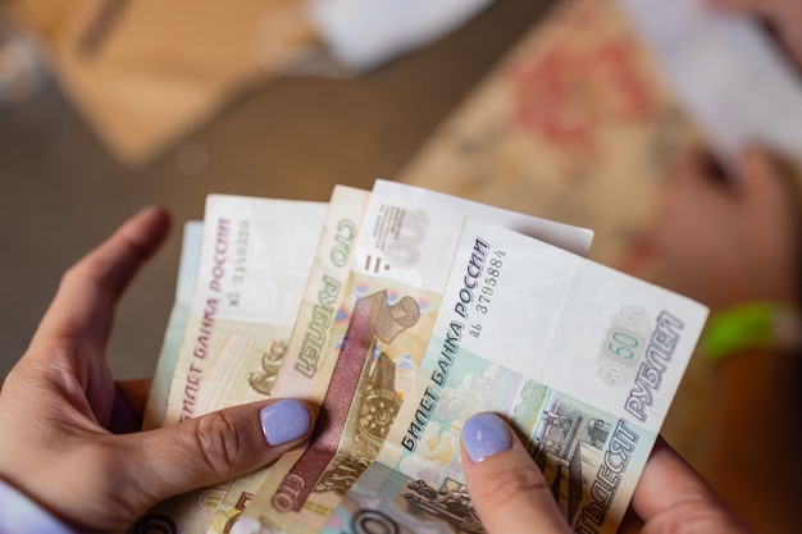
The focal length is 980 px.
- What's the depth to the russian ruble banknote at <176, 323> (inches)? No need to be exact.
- 11 in
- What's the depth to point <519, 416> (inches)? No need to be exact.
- 9 in
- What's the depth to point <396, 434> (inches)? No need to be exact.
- 10 in
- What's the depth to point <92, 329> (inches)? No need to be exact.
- 10 in
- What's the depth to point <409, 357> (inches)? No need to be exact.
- 10 in
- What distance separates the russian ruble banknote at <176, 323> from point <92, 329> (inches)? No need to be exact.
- 1 in
